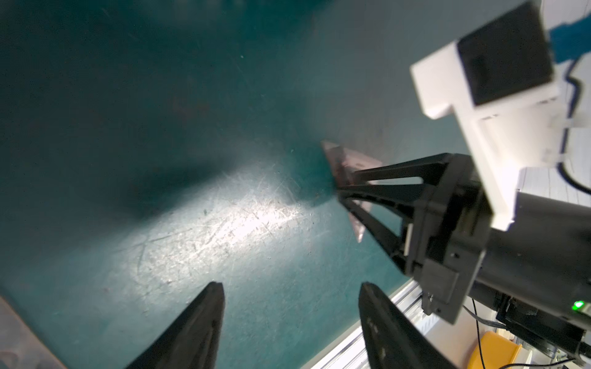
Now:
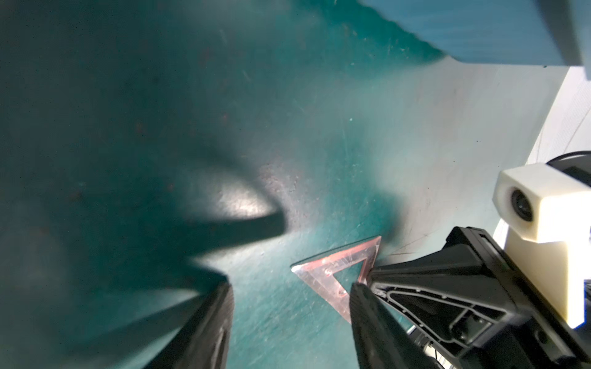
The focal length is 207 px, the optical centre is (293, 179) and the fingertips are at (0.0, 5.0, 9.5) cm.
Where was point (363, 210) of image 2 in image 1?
[290, 136]
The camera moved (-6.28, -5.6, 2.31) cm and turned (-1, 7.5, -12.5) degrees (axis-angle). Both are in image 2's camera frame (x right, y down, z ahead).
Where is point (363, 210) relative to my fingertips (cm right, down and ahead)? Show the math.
Match in image 1: (290, 136)
Lens distortion: small
Without the rotation = (290, 136) rotated by (1, -7.5, 12.5) degrees = (273, 129)
Disparity in x = 273 - 363 = -90 px
Pixels from centre = 273 - 293 = -20 px
Depth = (focal length × move right - pixels from centre × move ahead) / disparity = (207 × (-6.28) - (-20) × 2.31) / (-90) = (-1299.96 - (-46.2)) / (-90) = -1253.76 / (-90) = 13.9 cm
Right of the camera ≈ 4.7 cm
Down from the camera ≈ 1.9 cm
Offset = (right, down, depth) - fingertips = (4.7, 1.9, 13.9) - (0.0, 5.0, 9.5) = (4.7, -3.1, 4.4) cm
Between the fingers? no
